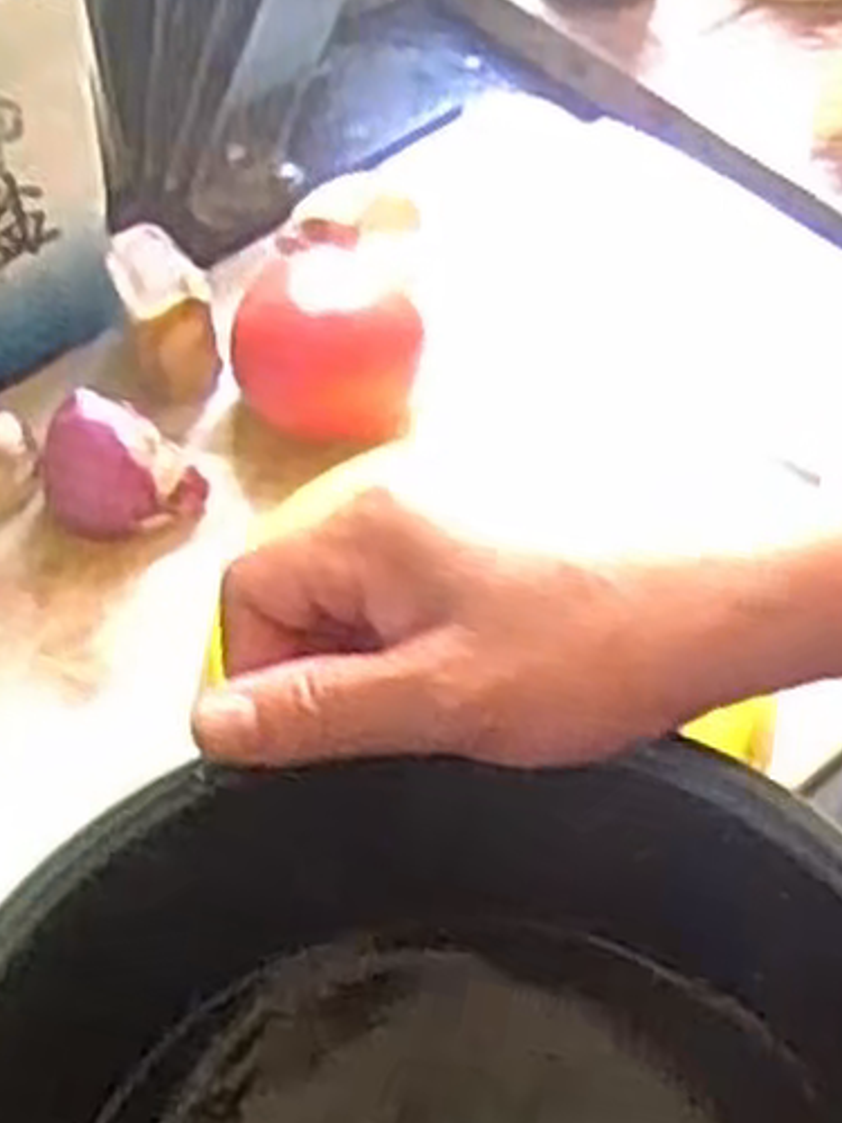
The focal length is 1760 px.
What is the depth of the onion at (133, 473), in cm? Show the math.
Edge pixels: (39, 477), (206, 478)
Actual span ≈ 6.3 cm
Span in pixels = sqrt((206 - 39)^2 + (478 - 477)^2) = 167 px
Distance = focal length * actual span / span in pixels = 1760 * 6.3 / 167 = 66.4 cm
